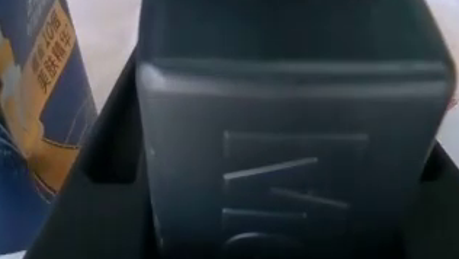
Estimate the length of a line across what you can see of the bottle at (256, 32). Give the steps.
Actual span ~ 3.7 cm
Edge pixels: (140, 32), (439, 32)
Span in pixels = 439 - 140 = 299 px
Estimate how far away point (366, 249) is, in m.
0.071
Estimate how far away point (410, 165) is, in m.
0.061
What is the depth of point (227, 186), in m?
0.063
